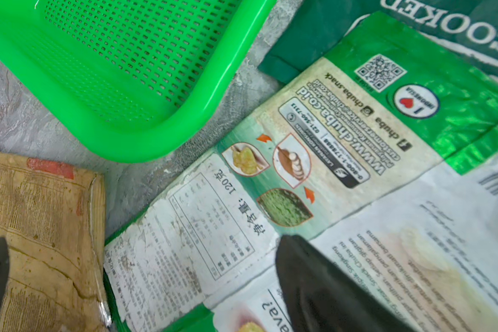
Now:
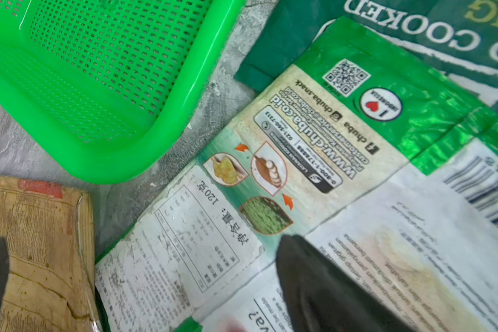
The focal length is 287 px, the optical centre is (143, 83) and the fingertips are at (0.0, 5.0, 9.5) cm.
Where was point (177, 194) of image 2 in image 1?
[193, 182]
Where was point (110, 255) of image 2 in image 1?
[120, 238]
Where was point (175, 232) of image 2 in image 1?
[189, 219]
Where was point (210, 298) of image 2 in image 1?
[222, 285]
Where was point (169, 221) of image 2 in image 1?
[184, 208]
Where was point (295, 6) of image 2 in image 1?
out of view
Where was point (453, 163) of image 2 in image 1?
[490, 163]
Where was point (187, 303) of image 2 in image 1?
[198, 289]
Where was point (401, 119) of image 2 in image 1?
[437, 117]
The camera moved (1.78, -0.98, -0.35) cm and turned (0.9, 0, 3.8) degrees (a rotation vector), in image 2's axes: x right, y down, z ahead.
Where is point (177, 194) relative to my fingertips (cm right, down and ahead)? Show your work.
In image 1: (193, 182)
Lens distortion: small
Corrected for the turn = (193, 182) rotated by (-0.9, 0, -3.8) degrees = (200, 184)
Parallax in x = 200 - 177 = 23 px
Pixels from centre = 200 - 143 = 57 px
Depth = (focal length * move right - pixels from centre * move ahead) / parallax = (287 * 1.78 - 57 * (-0.35)) / 23 = (510.86 - (-19.95)) / 23 = 530.81 / 23 = 23.1 cm
Right of the camera: about 2.8 cm
Down from the camera: about 8.4 cm
Offset = (right, down, depth) - fingertips = (2.8, 8.4, 23.1) - (0.0, 5.0, 9.5) = (2.8, 3.4, 13.6) cm
Is that point where the fingertips would close? no
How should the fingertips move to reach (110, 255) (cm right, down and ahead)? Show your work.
In image 1: (120, 238)
Lens distortion: small
Corrected for the turn = (120, 238) rotated by (-0.9, 0, -3.8) degrees = (130, 245)
Parallax in x = 130 - 110 = 20 px
Pixels from centre = 130 - 143 = -13 px
Depth = (focal length * move right - pixels from centre * move ahead) / parallax = (287 * 1.78 - (-13) * (-0.35)) / 20 = (510.86 - 4.55) / 20 = 506.31 / 20 = 25.3 cm
Right of the camera: about -2.9 cm
Down from the camera: about 14.3 cm
Offset = (right, down, depth) - fingertips = (-2.9, 14.3, 25.3) - (0.0, 5.0, 9.5) = (-2.9, 9.3, 15.8) cm
Is that point where the fingertips would close? no
